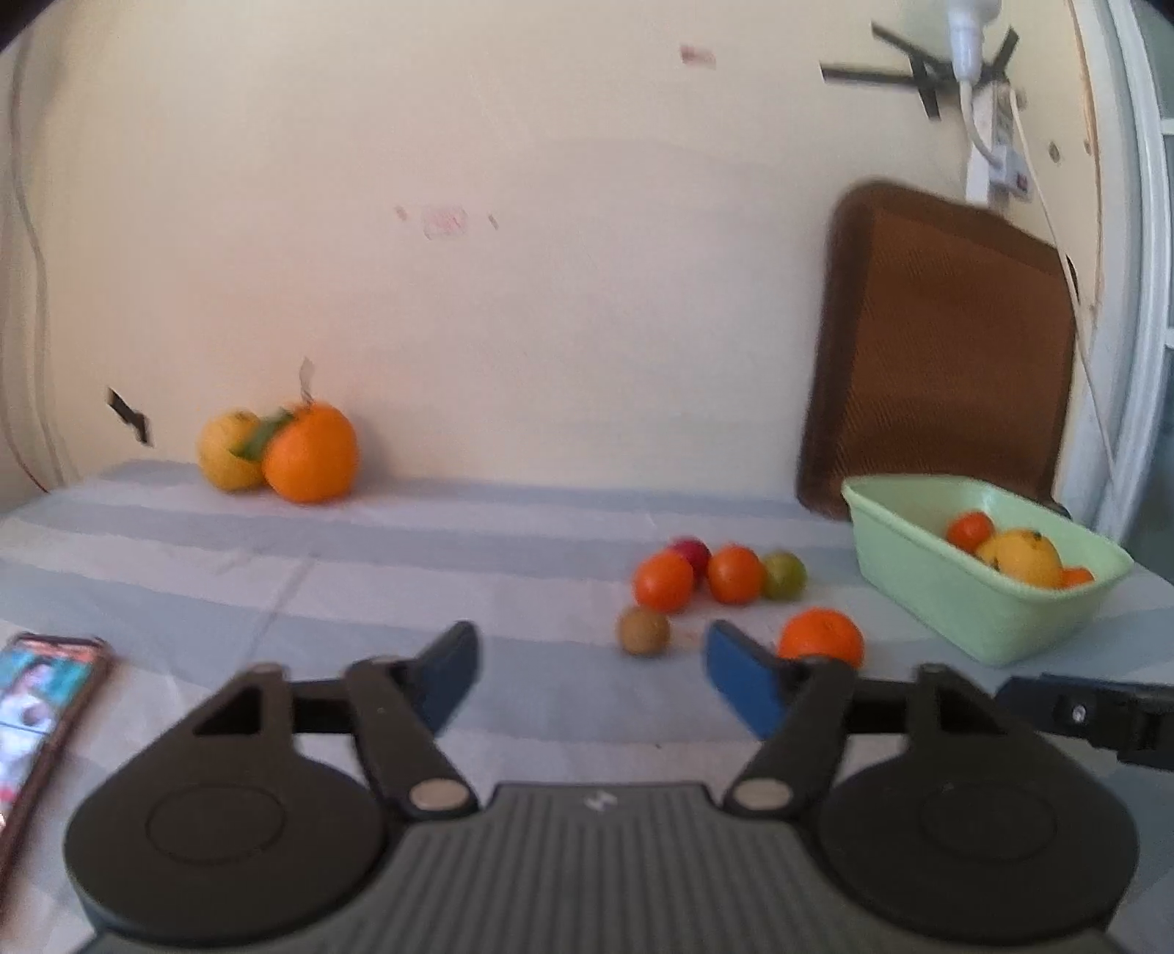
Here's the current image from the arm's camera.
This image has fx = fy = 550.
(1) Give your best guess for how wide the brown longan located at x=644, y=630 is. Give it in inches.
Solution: 1.0
